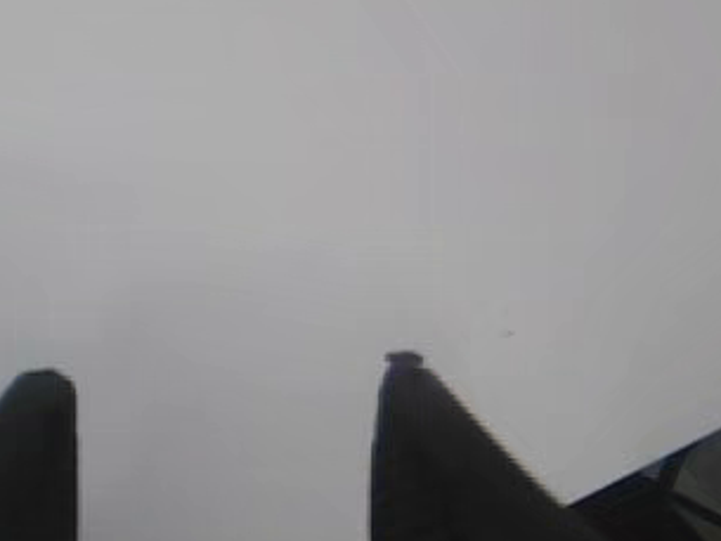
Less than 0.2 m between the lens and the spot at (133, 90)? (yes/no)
no
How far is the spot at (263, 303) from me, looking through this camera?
0.317 m.
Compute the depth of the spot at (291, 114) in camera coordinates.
0.316 m, roughly.
